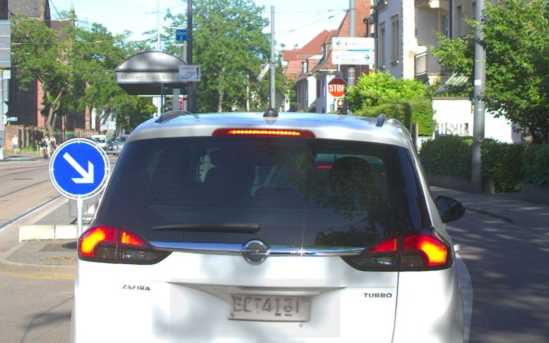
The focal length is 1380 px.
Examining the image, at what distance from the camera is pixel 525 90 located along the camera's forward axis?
34432mm

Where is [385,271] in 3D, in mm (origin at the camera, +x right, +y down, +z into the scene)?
(461, 412, 5740)

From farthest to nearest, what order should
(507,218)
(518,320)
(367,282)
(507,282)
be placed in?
1. (507,218)
2. (507,282)
3. (518,320)
4. (367,282)

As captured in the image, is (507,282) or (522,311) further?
(507,282)

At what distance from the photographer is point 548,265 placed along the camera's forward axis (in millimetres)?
16923

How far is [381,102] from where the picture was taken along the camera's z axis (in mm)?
56714

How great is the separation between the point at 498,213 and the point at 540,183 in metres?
3.52

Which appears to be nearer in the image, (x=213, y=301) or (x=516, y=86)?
(x=213, y=301)

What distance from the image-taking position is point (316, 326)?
5919 mm

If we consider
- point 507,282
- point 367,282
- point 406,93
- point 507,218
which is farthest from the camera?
point 406,93

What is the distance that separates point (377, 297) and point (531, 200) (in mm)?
25089

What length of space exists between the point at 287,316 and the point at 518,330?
588 cm

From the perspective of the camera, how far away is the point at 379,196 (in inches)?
233

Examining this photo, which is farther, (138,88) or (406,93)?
(406,93)

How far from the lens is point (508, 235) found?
22.0 meters

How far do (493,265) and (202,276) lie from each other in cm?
1142

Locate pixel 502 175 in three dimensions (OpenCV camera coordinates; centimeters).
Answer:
(566, 9, 3434)

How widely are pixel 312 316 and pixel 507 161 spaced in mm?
28889

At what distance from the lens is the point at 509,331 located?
11293 mm

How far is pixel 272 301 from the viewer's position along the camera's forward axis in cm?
591

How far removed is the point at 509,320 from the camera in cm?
1201

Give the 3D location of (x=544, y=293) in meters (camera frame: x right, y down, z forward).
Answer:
(2.73, 1.23, 14.01)

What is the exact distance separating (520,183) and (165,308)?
2913cm
